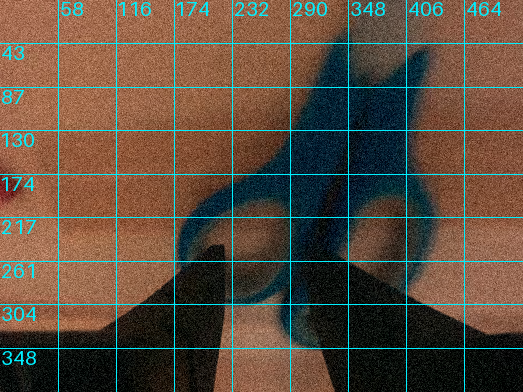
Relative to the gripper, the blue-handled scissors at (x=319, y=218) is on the right.
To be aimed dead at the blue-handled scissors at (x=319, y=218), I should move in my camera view up.
